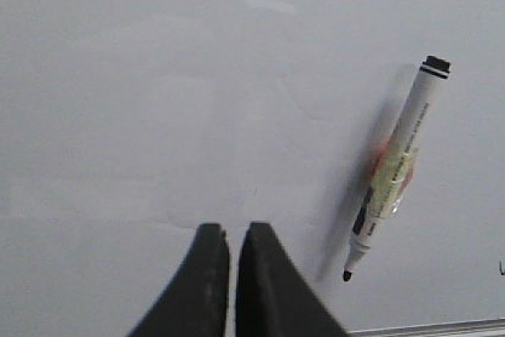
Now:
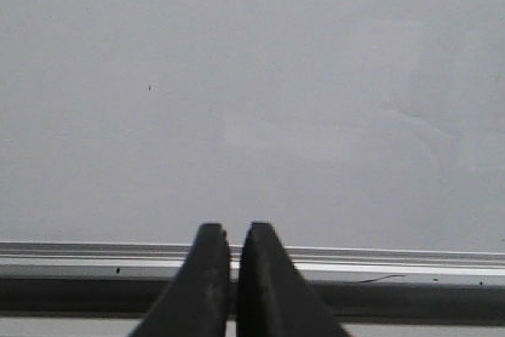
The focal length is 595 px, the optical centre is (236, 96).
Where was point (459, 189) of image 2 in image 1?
hidden
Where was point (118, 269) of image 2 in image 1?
out of view
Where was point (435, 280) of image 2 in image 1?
out of view
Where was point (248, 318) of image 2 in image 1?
on the gripper
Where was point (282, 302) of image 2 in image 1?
on the gripper
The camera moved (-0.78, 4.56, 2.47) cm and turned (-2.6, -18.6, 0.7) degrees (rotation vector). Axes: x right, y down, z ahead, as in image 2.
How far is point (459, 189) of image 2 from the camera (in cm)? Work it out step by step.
Match in image 1: hidden, so can't triangulate
Depth by eye ~ 29.6 cm
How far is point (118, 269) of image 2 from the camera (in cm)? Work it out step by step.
Match in image 1: out of view, so can't triangulate
Depth by eye ~ 30.2 cm
